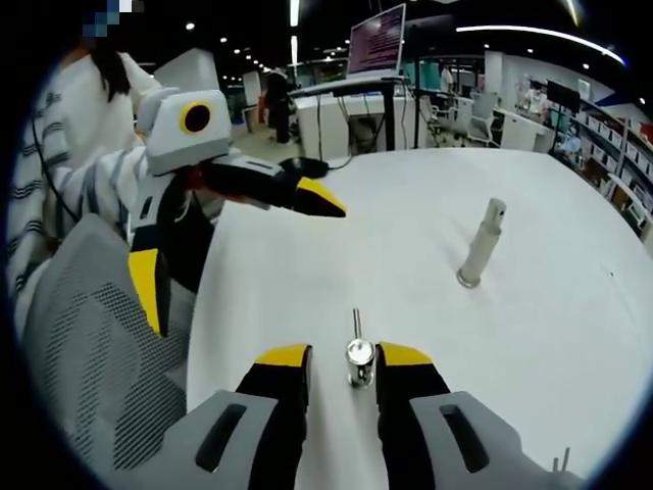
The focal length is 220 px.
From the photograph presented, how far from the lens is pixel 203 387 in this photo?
0.128 m

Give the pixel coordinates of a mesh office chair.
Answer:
(91, 336)

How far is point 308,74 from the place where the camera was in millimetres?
3704

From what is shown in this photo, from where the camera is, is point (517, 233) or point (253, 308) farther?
point (517, 233)

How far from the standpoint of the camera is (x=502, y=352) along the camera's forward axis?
0.403 ft

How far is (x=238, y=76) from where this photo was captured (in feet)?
11.875

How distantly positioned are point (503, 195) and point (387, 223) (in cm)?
23.7

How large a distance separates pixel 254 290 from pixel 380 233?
15.0 centimetres

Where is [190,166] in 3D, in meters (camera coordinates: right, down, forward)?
(-0.130, -0.074, 0.149)

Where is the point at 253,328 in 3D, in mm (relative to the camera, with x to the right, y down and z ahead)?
(-73, 69, 171)

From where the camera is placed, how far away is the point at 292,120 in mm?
3315

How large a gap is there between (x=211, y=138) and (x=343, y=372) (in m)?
0.209

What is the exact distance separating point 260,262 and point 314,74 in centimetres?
532.1

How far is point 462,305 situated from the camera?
16.3 cm

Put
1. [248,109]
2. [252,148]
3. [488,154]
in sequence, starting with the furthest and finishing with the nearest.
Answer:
[248,109] > [252,148] > [488,154]

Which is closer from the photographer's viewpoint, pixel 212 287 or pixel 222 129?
pixel 222 129

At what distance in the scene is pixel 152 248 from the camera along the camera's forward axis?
89mm

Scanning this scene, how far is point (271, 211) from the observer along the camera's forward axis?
0.305m

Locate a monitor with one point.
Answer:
(377,42)
